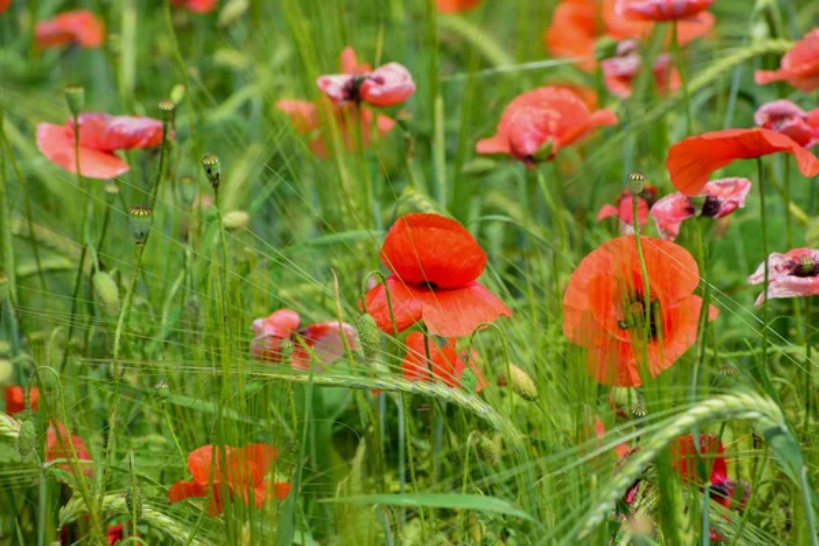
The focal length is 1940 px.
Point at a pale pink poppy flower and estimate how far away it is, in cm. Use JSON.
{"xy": [97, 142], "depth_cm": 102.3}
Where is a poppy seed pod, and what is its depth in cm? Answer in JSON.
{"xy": [369, 336], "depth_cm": 80.5}
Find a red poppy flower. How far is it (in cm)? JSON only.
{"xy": [624, 307], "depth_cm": 81.8}
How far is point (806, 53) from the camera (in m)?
1.055
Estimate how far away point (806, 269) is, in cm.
86.4
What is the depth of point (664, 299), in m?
0.840
